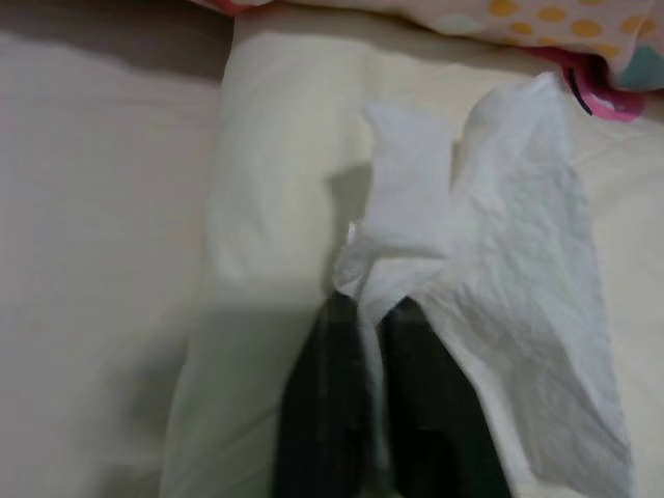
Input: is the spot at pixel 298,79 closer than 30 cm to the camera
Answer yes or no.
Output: Yes
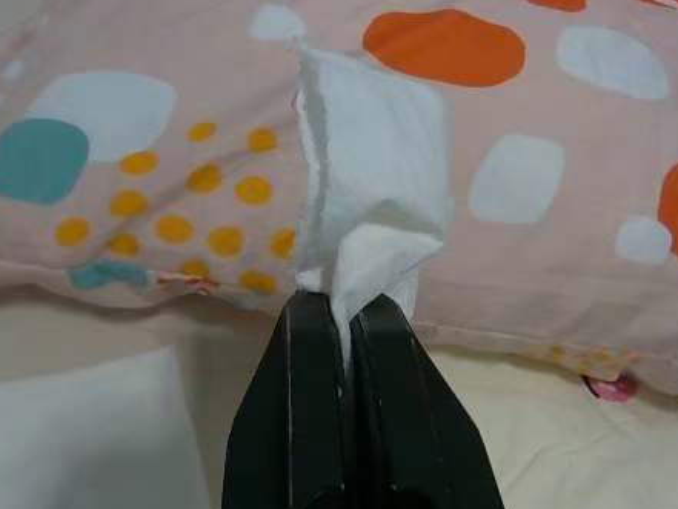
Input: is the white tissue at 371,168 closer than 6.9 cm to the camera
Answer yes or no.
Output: No
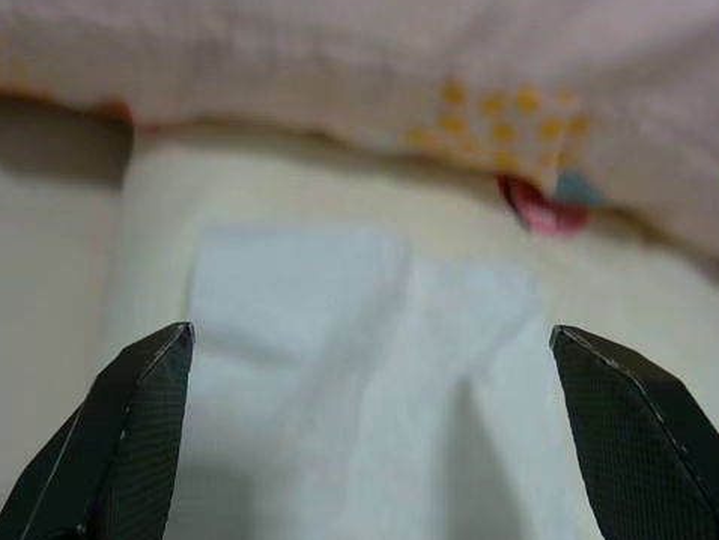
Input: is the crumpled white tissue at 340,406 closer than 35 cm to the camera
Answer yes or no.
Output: Yes
